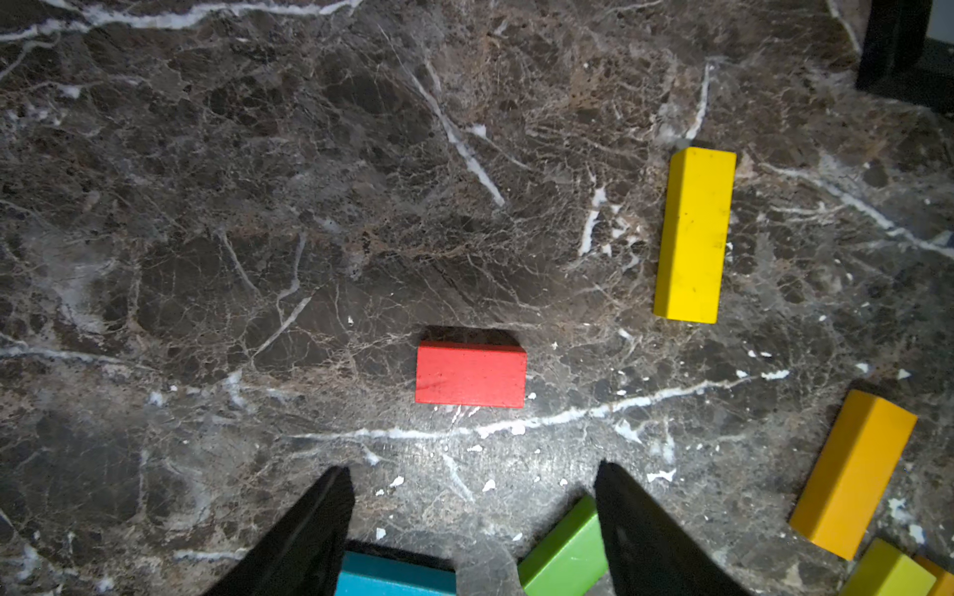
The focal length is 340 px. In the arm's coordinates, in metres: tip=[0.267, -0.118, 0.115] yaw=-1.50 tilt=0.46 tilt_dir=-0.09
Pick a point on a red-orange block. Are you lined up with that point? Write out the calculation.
Red-orange block: at (470, 374)
Where the gripper would land: (456, 387)
Gap right in the picture ≈ 0.008 m
Gap up in the picture ≈ 0.007 m
Picture right, in the arm's axes = (cos(yaw), sin(yaw)) = (cos(-1.50), sin(-1.50)) = (0.071, -0.997)
Picture up, in the arm's axes = (-sin(yaw), cos(yaw)) = (0.997, 0.071)
Move = gap right × picture right + gap up × picture up = 0.008 × (0.071, -0.997) + 0.007 × (0.997, 0.071) = (0.008, -0.007) m
New position = tip + move = (0.267, -0.118) + (0.008, -0.007) = (0.275, -0.125) m
Distance to move = √(0.008² + (-0.007)²) = 0.011 m
Lined up (within 0.02 m)? 0.011 < 0.02, so yes
